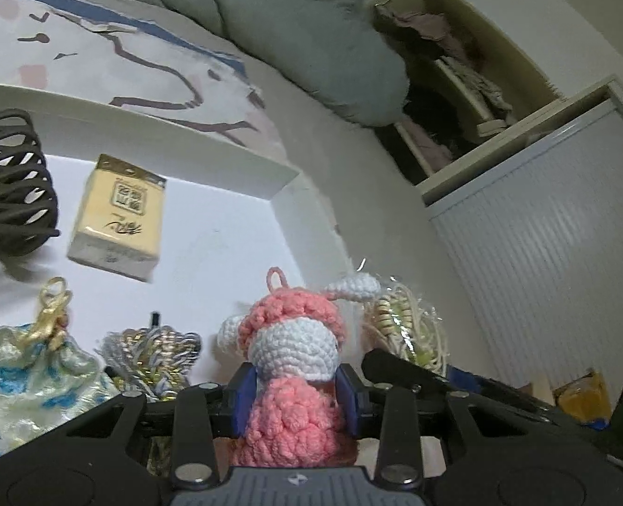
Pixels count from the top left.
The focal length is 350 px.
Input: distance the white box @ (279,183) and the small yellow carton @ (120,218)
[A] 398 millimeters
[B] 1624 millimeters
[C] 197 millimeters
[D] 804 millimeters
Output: [C] 197 millimeters
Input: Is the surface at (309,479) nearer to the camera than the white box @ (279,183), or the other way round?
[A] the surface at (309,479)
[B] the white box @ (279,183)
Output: [A] the surface at (309,479)
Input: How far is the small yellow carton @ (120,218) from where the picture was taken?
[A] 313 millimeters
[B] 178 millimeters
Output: [B] 178 millimeters
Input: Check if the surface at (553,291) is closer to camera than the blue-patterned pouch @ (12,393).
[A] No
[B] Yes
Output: [A] No
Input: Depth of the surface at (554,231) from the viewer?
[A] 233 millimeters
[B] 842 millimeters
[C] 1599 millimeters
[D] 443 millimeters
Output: [B] 842 millimeters
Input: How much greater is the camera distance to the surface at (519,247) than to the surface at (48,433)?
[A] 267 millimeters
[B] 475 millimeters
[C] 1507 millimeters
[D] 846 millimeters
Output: [D] 846 millimeters
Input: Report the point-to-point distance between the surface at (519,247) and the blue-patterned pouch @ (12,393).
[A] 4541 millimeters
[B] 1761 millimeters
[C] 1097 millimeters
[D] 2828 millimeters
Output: [C] 1097 millimeters
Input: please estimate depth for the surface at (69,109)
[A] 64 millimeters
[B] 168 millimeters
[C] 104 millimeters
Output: [B] 168 millimeters
